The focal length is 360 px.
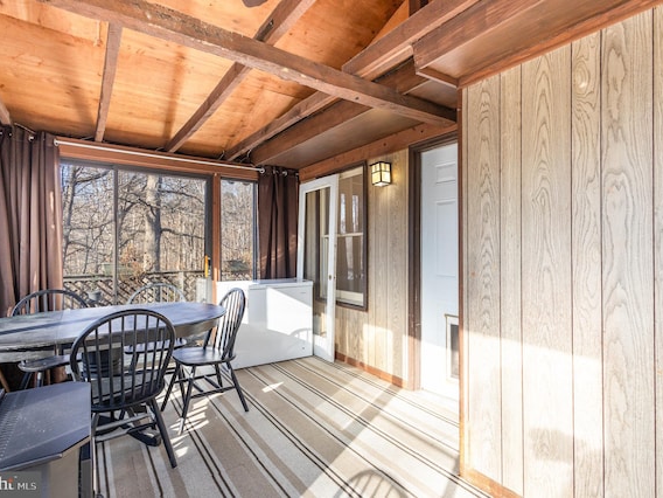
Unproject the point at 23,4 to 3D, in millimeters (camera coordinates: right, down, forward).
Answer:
(-1949, -1550, 2313)

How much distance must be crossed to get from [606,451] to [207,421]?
2.39 metres

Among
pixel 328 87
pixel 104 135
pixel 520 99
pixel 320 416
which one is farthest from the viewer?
pixel 104 135

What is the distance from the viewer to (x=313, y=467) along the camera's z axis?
210 centimetres

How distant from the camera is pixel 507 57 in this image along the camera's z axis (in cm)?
180

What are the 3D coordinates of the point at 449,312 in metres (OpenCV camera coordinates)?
(0.99, 0.53, 3.03)

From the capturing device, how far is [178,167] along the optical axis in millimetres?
4046

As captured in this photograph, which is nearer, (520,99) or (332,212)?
(520,99)

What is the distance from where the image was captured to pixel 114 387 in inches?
84.8

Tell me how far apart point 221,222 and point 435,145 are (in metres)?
2.58

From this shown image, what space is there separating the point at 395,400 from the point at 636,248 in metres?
2.16

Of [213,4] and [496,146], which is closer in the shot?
[496,146]

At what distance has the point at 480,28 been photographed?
5.29 ft

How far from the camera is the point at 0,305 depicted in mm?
2992

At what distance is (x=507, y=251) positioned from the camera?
1848 millimetres

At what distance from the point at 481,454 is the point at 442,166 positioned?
2128mm

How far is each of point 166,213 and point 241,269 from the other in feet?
3.96

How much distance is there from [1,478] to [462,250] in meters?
1.98

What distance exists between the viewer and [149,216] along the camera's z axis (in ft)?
15.5

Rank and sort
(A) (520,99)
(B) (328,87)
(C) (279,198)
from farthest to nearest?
1. (C) (279,198)
2. (B) (328,87)
3. (A) (520,99)

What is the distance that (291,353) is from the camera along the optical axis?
4093 millimetres

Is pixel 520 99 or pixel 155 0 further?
pixel 155 0

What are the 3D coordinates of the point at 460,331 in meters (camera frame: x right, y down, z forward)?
(0.73, 0.47, 2.06)
